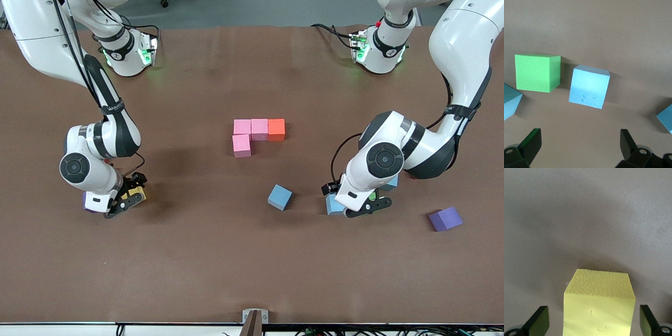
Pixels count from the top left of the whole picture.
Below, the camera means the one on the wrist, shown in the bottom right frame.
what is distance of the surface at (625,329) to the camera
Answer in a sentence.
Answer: The surface at (625,329) has a depth from the camera of 13.2 centimeters.
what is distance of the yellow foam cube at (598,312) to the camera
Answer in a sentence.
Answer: The yellow foam cube at (598,312) has a depth from the camera of 13.1 centimeters.
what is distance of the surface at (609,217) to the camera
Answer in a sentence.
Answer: The surface at (609,217) has a depth from the camera of 17.0 centimeters.
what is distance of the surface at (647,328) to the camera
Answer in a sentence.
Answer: The surface at (647,328) has a depth from the camera of 12.1 centimeters.
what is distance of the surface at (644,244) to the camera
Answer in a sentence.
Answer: The surface at (644,244) has a depth from the camera of 17.1 centimeters.
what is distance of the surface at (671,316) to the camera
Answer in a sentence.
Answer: The surface at (671,316) has a depth from the camera of 18.8 centimeters.
